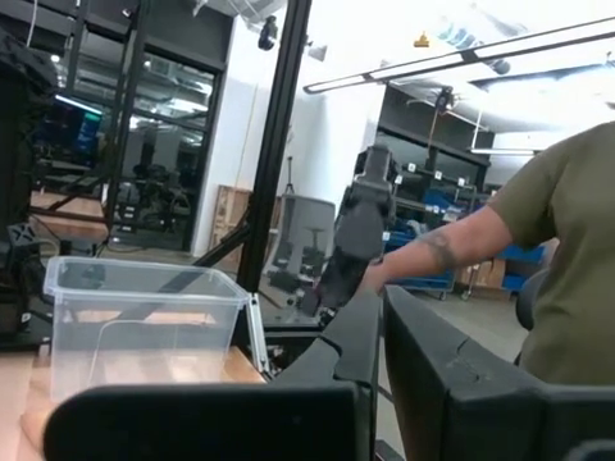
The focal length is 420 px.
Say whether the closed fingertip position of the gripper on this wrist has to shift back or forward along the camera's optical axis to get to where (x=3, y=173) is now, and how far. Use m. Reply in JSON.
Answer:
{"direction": "forward", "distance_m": 0.497}

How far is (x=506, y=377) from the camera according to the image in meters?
0.06

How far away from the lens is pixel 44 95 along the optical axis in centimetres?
62.3

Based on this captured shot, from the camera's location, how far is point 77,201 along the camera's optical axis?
91.11 inches

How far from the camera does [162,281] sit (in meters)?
0.72

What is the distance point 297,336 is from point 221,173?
4429 millimetres

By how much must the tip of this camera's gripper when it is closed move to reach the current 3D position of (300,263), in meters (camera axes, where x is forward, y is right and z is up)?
(3.264, -0.068, -0.243)

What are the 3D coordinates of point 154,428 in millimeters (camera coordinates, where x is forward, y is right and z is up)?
(37, -13, -17)

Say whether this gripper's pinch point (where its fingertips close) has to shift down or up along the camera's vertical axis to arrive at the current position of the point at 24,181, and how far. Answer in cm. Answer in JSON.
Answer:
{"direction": "up", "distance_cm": 9.1}

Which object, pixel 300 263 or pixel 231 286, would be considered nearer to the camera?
pixel 231 286

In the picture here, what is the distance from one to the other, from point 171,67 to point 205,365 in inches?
198.50

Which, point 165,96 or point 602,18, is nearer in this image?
point 602,18

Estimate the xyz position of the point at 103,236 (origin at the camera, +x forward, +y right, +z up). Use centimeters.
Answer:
(184.6, -86.3, -2.5)

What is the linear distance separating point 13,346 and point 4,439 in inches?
8.33

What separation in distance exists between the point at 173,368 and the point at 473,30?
3752 millimetres

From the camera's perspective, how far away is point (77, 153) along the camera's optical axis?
3440mm

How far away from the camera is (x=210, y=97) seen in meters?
5.09

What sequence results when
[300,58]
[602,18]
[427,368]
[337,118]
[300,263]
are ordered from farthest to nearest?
[337,118]
[300,263]
[602,18]
[300,58]
[427,368]

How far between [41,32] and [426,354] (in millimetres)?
5214

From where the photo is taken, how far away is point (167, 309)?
0.57m

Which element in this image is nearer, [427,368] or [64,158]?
[427,368]

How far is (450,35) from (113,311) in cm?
370.5

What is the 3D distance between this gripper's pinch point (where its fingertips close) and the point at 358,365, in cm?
4.5

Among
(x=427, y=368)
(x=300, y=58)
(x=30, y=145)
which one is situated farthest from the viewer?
(x=300, y=58)

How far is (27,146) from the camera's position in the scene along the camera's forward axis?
0.62 m

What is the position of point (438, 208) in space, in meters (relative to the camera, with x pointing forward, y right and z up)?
(5.310, 1.726, 0.294)

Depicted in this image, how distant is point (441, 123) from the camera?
5.44 metres
